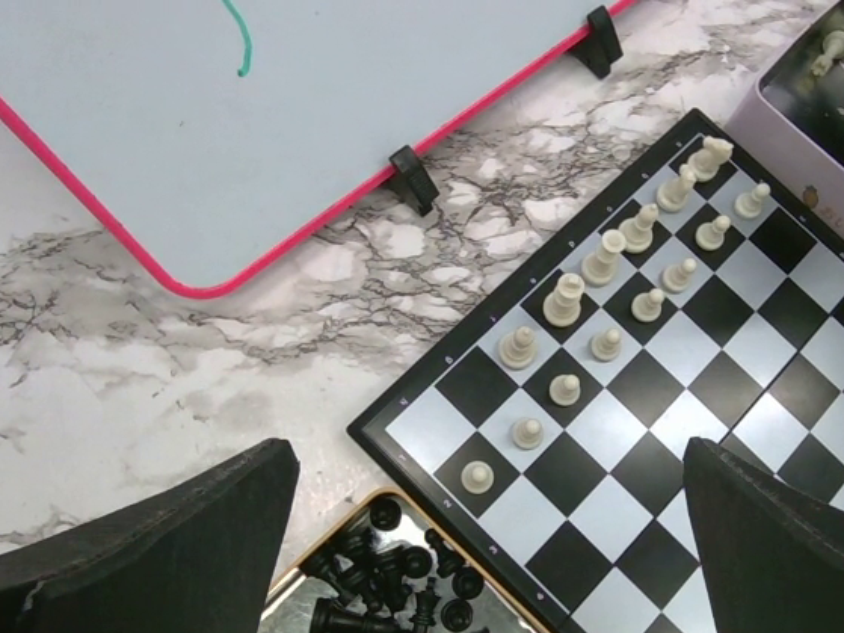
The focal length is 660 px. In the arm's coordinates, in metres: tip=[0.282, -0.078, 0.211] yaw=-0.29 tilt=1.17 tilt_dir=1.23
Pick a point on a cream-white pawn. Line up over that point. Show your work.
Cream-white pawn: pixel (600, 265)
Going straight down, the gripper lands at: (461, 516)
Gap right in the image ≈ 0.071 m
Gap up in the image ≈ 0.132 m
Image right, in the arm's axes = (cos(yaw), sin(yaw)) = (cos(-0.29), sin(-0.29)) = (0.958, -0.286)
Image up, in the arm's axes = (-sin(yaw), cos(yaw)) = (0.286, 0.958)
Move = gap right · image right + gap up · image up = 0.071 · (0.958, -0.286) + 0.132 · (0.286, 0.958) = (0.106, 0.106) m
New position = tip + move = (0.282, -0.078) + (0.106, 0.106) = (0.388, 0.028) m
Length of the move = √(0.106² + 0.106²) = 0.150 m
Lined up to begin with (within 0.02 m)? 0.150 ≥ 0.02, so no
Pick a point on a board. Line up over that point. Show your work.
Board: pixel (791, 363)
Going straight down, the gripper lands at: (461, 516)
Gap right in the image ≈ 0.181 m
Gap up in the image ≈ 0.083 m
Image right, in the arm's axes = (cos(yaw), sin(yaw)) = (cos(-0.29), sin(-0.29)) = (0.958, -0.286)
Image up, in the arm's axes = (-sin(yaw), cos(yaw)) = (0.286, 0.958)
Move = gap right · image right + gap up · image up = 0.181 · (0.958, -0.286) + 0.083 · (0.286, 0.958) = (0.197, 0.028) m
New position = tip + move = (0.282, -0.078) + (0.197, 0.028) = (0.479, -0.050) m
Length of the move = √(0.197² + 0.028²) = 0.199 m
Lined up to begin with (within 0.02 m)? 0.199 ≥ 0.02, so no
